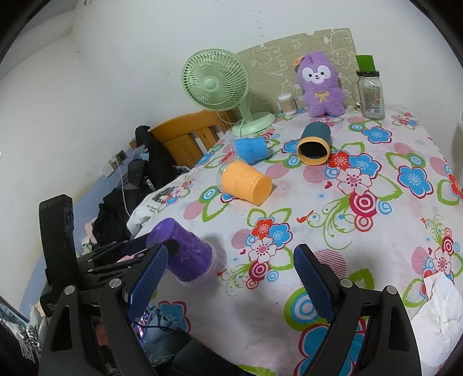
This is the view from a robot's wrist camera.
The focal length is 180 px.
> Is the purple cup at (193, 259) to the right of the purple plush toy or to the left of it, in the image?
Left
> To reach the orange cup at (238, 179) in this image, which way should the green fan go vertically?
Down
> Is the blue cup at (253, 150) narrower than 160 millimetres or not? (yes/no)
Yes
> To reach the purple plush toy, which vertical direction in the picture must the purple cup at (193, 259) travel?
Up
